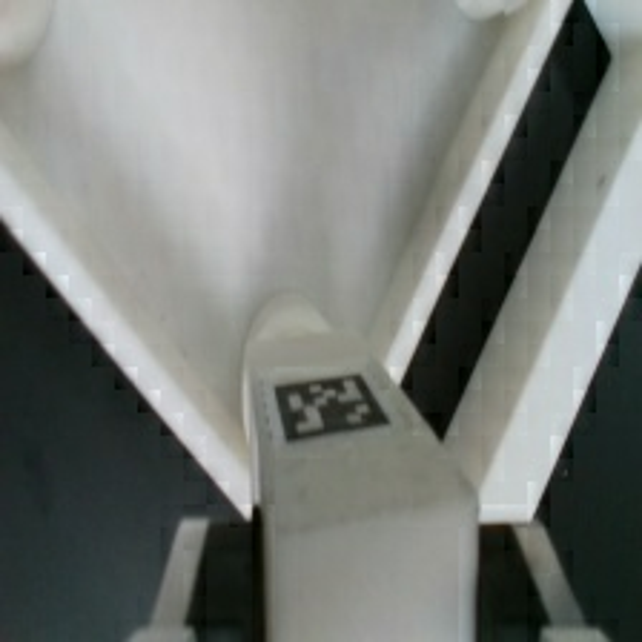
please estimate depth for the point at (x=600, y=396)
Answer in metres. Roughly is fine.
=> ~0.19 m
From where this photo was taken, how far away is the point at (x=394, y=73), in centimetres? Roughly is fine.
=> ~16 cm
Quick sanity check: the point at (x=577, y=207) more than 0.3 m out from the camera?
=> no
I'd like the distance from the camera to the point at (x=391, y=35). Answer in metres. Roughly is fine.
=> ~0.16 m
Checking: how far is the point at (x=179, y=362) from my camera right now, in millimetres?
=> ~147 mm
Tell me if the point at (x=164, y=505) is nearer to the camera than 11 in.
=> yes
